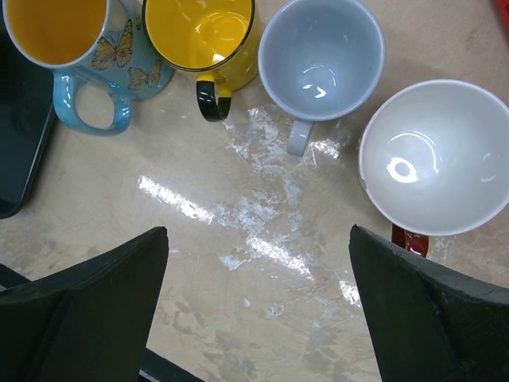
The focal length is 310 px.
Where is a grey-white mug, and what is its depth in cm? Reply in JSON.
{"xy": [321, 56], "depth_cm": 26.7}
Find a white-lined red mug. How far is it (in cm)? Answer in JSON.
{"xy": [433, 155], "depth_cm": 28.5}
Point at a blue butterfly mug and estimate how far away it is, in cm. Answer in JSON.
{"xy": [67, 40], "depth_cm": 26.1}
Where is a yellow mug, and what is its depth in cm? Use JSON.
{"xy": [199, 32], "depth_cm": 30.7}
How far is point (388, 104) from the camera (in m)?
0.223
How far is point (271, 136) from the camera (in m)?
0.317
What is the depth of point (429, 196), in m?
0.278
